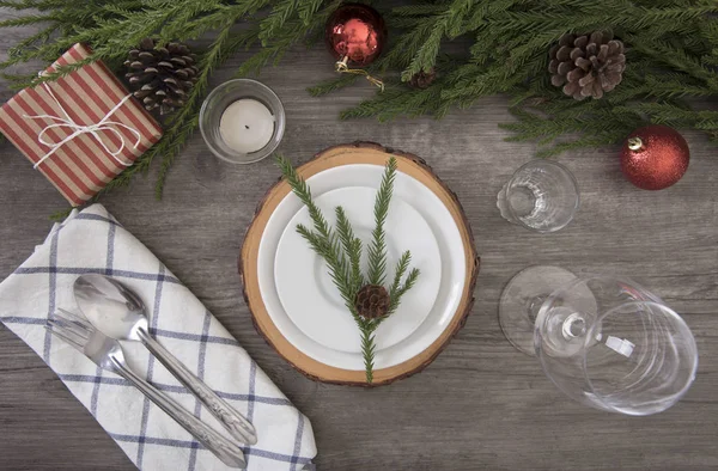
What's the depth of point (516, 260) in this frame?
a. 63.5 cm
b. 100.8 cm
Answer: a
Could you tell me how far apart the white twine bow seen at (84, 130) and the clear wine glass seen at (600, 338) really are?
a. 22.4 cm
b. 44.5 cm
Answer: b
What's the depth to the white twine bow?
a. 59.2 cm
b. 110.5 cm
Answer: a
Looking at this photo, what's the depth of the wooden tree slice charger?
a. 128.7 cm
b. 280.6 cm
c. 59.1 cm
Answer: c
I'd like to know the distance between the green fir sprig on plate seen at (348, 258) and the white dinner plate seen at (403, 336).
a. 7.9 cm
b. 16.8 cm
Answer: a
